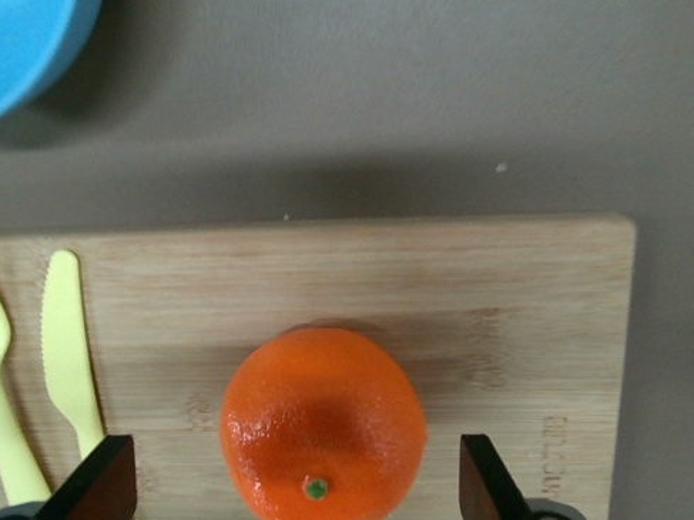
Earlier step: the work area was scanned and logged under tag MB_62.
(1) Looking at this photo, what's the depth of the cutting board at (502, 305)?
Solution: roughly 22.4 cm
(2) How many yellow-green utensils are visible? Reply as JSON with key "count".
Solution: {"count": 2}
(3) So how far is the spot at (261, 275) from the spot at (691, 240)?
Solution: roughly 17.4 cm
(4) How far apart are the cutting board at (502, 305) and the orange at (322, 432) in real space, point to point?
Solution: roughly 9.0 cm
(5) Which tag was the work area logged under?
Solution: MB_62
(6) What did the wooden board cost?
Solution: Can't tell from the photo.
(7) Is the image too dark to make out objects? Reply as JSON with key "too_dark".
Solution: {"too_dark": false}
(8) Does the spot at (673, 379) or the orange at (322, 432) sit farther from the camera?
Solution: the spot at (673, 379)
